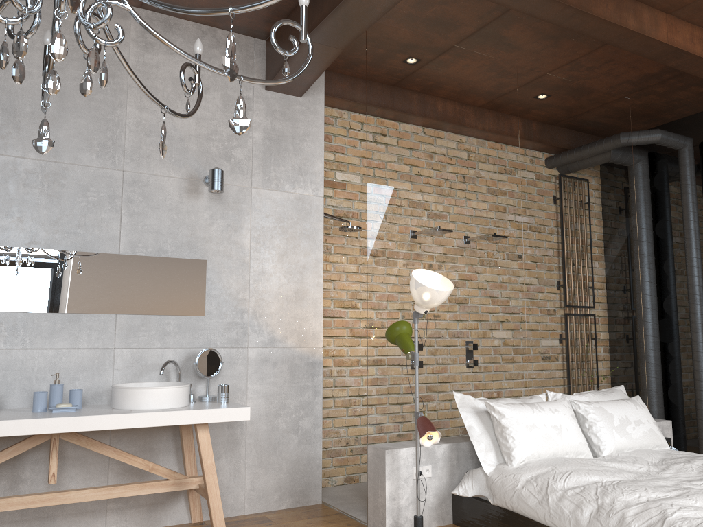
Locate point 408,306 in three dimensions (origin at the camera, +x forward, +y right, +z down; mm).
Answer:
(4120, 383, 290)

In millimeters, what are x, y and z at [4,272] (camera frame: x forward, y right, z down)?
(3512, -2002, 50)

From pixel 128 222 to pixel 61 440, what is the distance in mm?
1368

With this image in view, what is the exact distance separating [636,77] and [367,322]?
3.25m

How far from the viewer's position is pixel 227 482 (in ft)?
13.2

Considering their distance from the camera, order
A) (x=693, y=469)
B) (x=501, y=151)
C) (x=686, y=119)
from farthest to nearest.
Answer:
(x=686, y=119), (x=501, y=151), (x=693, y=469)

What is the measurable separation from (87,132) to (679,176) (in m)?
5.42

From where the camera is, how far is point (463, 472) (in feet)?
12.9

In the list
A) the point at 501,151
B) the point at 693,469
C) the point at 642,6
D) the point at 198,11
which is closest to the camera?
the point at 198,11

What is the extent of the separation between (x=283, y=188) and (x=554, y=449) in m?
2.54

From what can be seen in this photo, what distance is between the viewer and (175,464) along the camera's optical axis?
387 centimetres

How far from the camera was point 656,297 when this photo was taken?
19.9 ft

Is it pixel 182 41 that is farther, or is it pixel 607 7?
pixel 182 41

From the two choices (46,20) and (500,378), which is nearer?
(46,20)

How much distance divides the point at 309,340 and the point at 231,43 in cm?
315

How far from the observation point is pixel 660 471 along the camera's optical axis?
3.64 meters

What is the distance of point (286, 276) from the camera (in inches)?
173

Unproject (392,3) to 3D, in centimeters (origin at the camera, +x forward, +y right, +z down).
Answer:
(348, 23, -149)

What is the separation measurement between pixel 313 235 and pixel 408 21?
1.65 metres

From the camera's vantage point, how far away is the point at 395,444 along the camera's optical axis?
12.7 feet

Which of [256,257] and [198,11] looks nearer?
[198,11]

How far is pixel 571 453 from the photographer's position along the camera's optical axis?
385cm

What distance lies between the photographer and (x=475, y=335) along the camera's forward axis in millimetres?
4384
